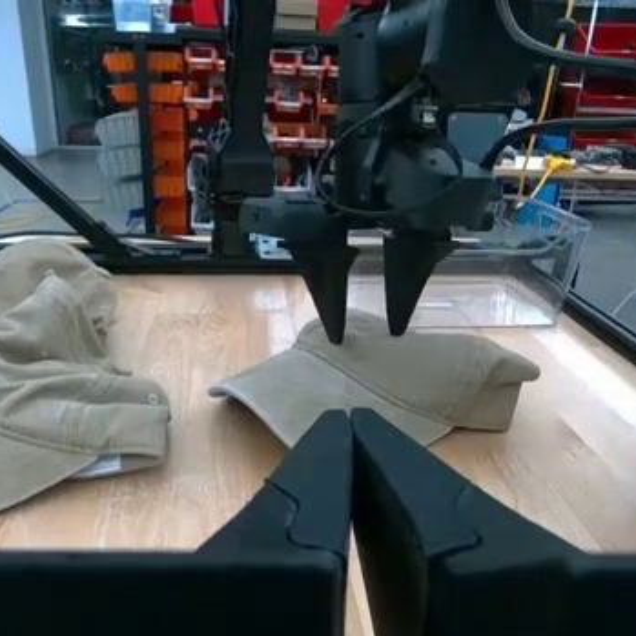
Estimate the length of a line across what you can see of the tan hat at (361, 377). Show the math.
True size ≈ 21.0 cm
Endpoints: (226, 379), (538, 375)
Size in the image = sqrt((538 - 226)^2 + (379 - 375)^2) = 312 px
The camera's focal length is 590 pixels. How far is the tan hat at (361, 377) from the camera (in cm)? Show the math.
Distance = focal length * true size / size in the image = 590 * 21.0 / 312 = 39.7 cm
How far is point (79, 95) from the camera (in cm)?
454.5
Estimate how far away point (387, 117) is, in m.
0.351
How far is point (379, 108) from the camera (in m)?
0.348
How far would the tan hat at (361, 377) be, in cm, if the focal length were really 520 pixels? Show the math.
Distance = focal length * true size / size in the image = 520 * 21.0 / 312 = 35.0 cm
